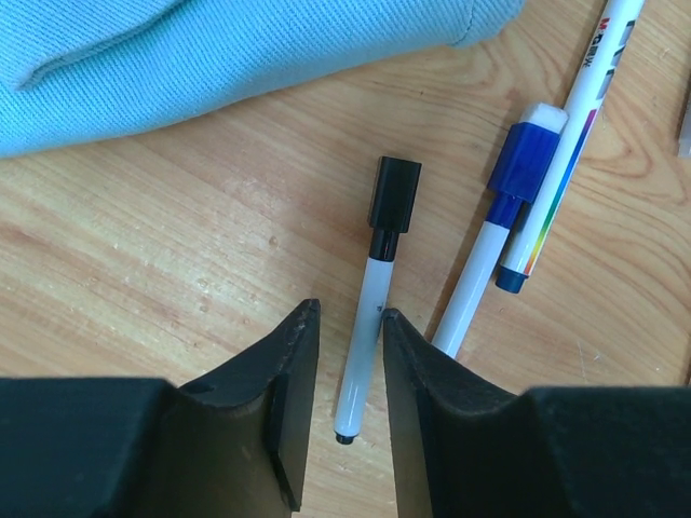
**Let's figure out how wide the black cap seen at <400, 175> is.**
Roughly 0.5 inches.

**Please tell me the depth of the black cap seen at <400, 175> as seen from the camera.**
Roughly 5.2 inches.

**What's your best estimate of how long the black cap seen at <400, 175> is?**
Roughly 0.9 inches.

